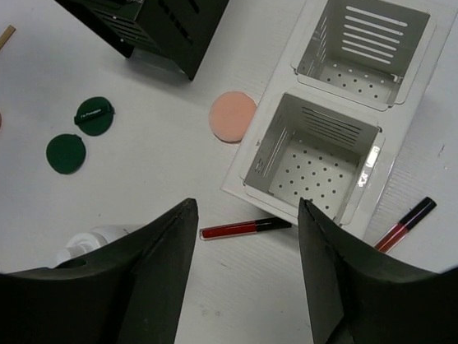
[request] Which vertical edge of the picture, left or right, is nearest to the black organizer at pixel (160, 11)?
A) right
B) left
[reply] B)
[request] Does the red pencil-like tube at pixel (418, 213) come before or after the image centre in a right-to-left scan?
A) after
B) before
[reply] B)
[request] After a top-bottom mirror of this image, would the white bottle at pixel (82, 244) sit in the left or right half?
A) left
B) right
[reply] A)
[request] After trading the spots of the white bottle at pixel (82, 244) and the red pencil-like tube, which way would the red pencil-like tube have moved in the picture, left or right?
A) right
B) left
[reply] B)
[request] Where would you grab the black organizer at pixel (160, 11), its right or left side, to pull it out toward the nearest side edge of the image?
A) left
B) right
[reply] A)
